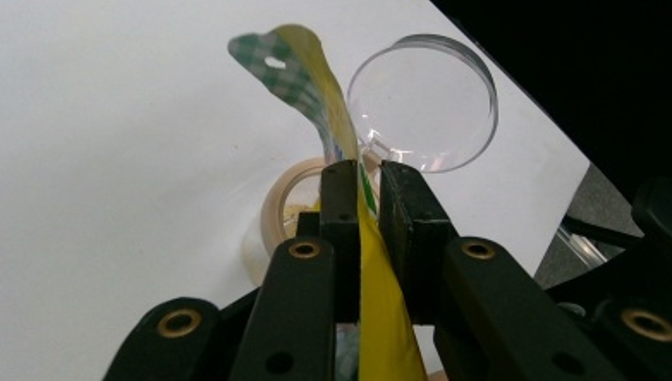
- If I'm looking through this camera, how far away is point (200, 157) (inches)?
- approximately 11.7 in
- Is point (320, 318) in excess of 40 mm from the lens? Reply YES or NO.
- YES
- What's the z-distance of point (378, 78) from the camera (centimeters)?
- approximately 19.5 cm
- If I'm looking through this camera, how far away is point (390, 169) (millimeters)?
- approximately 111 mm
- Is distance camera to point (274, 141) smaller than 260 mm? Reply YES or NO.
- NO
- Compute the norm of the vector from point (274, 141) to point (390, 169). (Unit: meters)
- approximately 0.230 m
